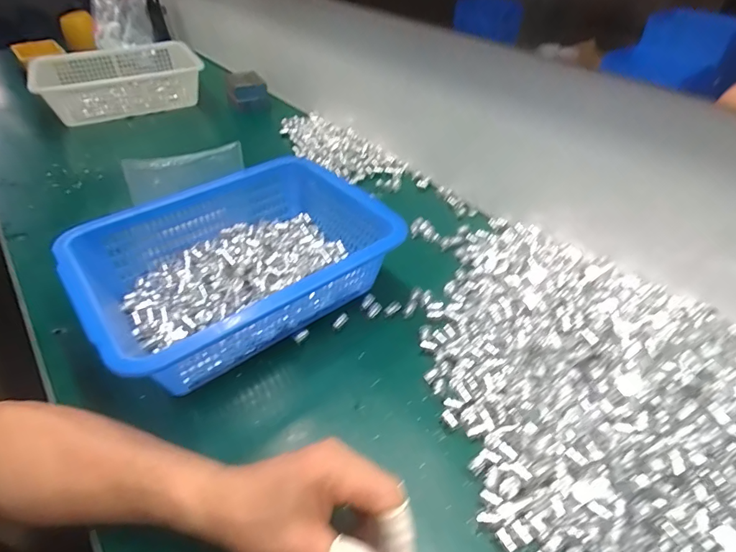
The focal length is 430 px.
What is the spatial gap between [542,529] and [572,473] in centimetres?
4.7

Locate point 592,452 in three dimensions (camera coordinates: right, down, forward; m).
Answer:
(0.175, 0.138, 0.337)

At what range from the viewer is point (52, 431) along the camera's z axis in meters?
0.310

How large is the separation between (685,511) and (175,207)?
1.781 ft

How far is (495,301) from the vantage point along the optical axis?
484 millimetres

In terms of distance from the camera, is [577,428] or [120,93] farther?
[120,93]

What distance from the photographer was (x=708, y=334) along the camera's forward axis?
0.392 meters

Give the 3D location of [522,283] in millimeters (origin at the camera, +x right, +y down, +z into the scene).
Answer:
(175, 8, 490)

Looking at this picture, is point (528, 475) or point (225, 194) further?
point (225, 194)

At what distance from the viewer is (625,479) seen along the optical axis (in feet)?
1.066

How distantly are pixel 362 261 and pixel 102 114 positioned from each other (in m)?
0.732

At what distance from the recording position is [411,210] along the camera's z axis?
0.679 m

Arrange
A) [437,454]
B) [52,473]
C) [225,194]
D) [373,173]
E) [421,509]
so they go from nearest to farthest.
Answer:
[52,473], [421,509], [437,454], [225,194], [373,173]

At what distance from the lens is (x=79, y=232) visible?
1.418 ft

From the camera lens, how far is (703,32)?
1.760 meters

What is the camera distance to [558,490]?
1.085 feet

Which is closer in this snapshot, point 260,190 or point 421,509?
point 421,509

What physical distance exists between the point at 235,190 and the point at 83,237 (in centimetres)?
17.0

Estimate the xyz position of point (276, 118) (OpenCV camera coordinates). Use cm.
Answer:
(-20.4, -35.4, 97.2)

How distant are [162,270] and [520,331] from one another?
1.299ft

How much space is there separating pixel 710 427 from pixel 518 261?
241mm

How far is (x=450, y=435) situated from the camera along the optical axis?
38.2 cm

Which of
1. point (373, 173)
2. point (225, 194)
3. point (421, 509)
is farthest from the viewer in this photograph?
point (373, 173)
